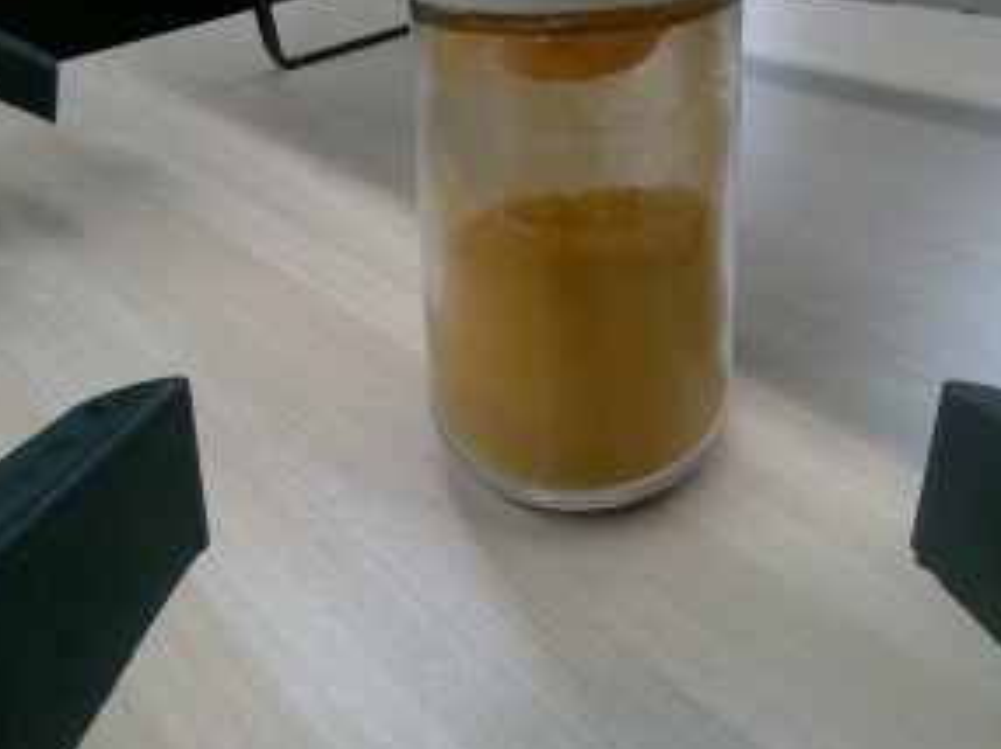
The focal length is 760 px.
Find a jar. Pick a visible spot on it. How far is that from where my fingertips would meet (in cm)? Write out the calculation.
Where the fingertips would meet: pixel (548, 394), depth ≈ 11.2 cm
Jar: pixel (575, 71), depth ≈ 14.4 cm
Ahead = object depth − fingertip depth = 14.4 − 11.2 = 3.2 cm
Right of the fingertips ≈ 0.8 cm
Down from the fingertips ≈ -5.9 cm
Straight-line distance = √(ahead² + right² + down²) = √(3.2² + 0.8² + (-5.9)²) = 6.8 cm
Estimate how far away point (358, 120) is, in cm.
41.9
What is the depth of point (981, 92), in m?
0.387
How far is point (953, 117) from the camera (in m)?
0.364
